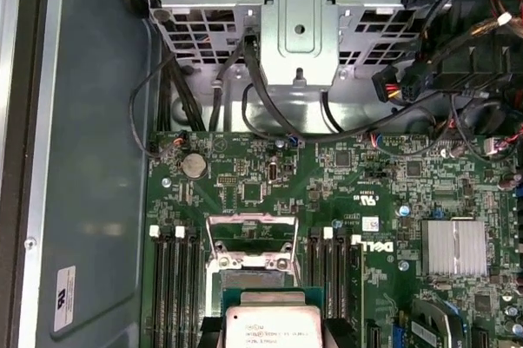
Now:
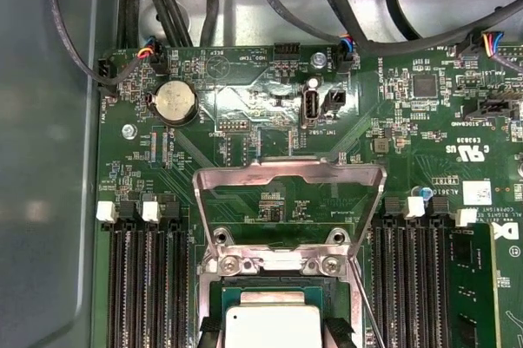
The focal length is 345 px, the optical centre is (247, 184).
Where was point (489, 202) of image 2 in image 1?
[377, 229]
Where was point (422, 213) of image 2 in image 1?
[332, 236]
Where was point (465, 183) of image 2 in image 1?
[363, 218]
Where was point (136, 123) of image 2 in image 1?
[170, 177]
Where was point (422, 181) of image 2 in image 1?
[338, 216]
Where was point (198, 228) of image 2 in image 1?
[206, 241]
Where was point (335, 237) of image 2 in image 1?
[286, 248]
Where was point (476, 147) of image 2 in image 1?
[371, 196]
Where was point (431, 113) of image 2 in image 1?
[345, 175]
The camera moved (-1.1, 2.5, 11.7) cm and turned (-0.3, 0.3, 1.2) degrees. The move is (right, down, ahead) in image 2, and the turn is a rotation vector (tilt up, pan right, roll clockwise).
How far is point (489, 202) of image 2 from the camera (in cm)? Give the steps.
In image 1: (377, 229)
Lens distortion: small
Corrected for the turn = (377, 229) rotated by (0.3, -0.3, -1.2) degrees = (376, 224)
Shift in x = 376 - 489 = -113 px
Pixels from centre = 376 - 247 = 129 px
Depth = (focal length × move right - pixels from centre × move ahead) / shift = (345 × (-1.1) - 129 × 11.7) / (-113) = (-379.5 - 1509.3) / (-113) = -1888.8 / (-113) = 16.7 cm
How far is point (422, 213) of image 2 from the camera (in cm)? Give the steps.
In image 1: (332, 236)
Lens distortion: small
Corrected for the turn = (332, 236) rotated by (0.3, -0.3, -1.2) degrees = (331, 232)
Shift in x = 331 - 422 = -91 px
Pixels from centre = 331 - 247 = 84 px
Depth = (focal length × move right - pixels from centre × move ahead) / shift = (345 × (-1.1) - 84 × 11.7) / (-91) = (-379.5 - 982.8) / (-91) = -1362.3 / (-91) = 15.0 cm
